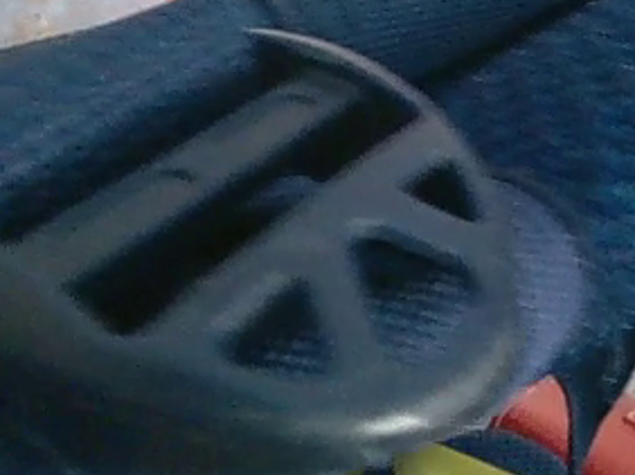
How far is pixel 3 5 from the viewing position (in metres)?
0.422

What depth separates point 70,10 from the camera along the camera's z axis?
0.436 m

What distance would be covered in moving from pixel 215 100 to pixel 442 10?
0.090ft

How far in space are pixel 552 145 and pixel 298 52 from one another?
22 mm

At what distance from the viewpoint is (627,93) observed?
0.239ft

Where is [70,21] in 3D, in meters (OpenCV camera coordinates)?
(-0.122, -0.107, 0.439)

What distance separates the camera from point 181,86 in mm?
70

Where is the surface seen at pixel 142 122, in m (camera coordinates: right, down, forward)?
(-0.013, -0.009, 0.067)

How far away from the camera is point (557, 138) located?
7.1cm

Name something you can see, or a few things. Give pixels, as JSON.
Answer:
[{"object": "dark plastic buckle", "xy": [206, 280]}]

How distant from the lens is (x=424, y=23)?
0.083 meters

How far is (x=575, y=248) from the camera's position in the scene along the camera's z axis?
0.065 metres

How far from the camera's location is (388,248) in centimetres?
6.0
